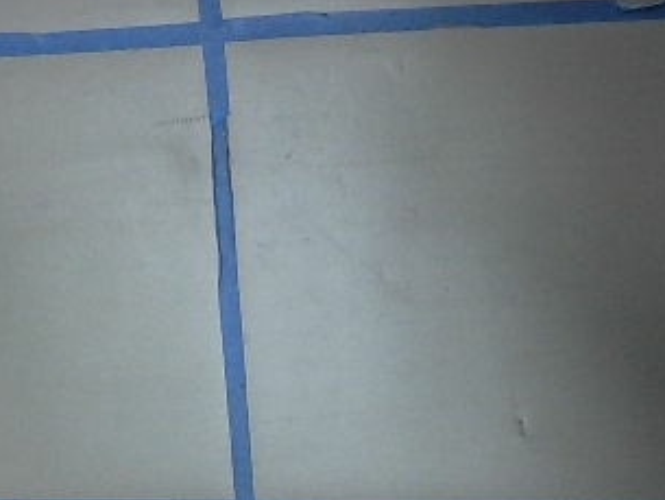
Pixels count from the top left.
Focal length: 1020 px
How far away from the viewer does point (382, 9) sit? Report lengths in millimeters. Point (382, 9) sits about 446 millimeters away.
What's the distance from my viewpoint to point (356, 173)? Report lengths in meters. Its depth is about 0.465 meters.
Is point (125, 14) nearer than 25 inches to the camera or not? Yep.
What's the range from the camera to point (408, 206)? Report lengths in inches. It's about 18.4 inches away.
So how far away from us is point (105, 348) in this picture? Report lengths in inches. The camera is 19.5 inches from point (105, 348).
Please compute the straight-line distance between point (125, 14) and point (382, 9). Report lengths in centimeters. I get 11.4 centimeters.
